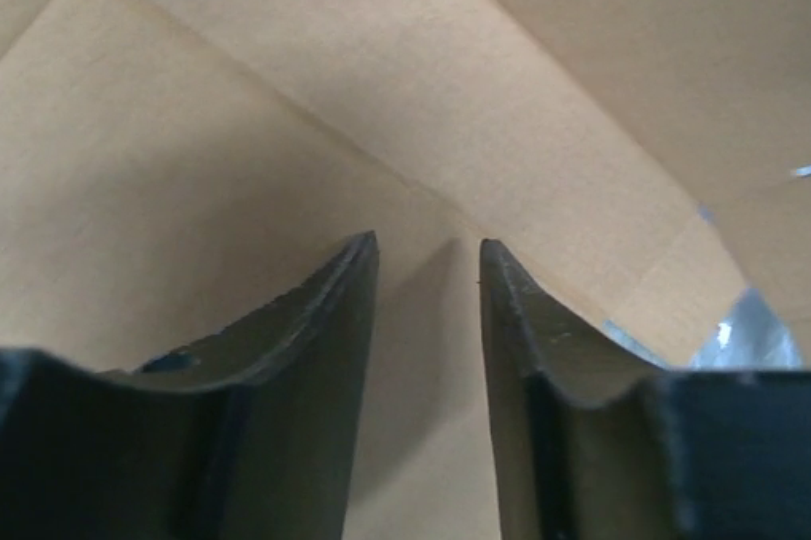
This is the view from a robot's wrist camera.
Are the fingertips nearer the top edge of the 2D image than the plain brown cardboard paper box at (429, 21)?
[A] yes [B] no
B
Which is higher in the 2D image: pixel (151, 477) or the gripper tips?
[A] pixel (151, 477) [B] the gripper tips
B
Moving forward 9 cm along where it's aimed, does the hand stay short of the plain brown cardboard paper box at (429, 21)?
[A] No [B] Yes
A
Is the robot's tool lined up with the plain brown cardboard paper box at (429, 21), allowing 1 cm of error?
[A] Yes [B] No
B
